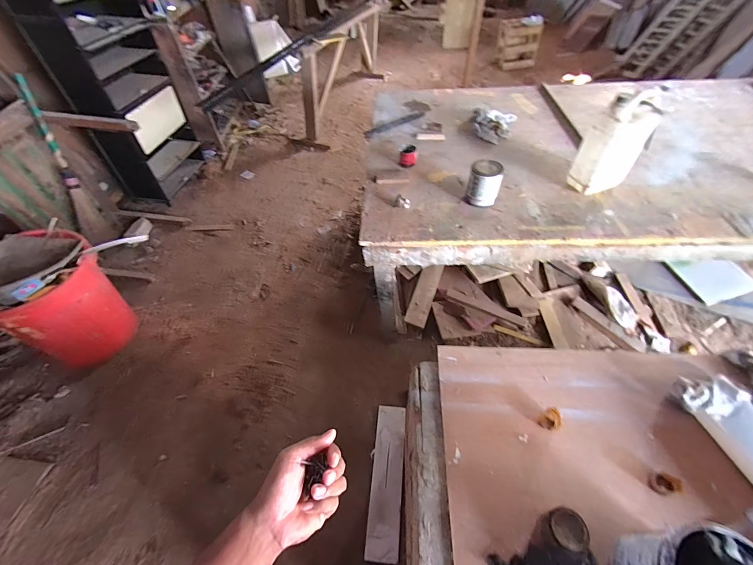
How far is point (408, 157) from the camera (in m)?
1.312
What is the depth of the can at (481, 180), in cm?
115.6
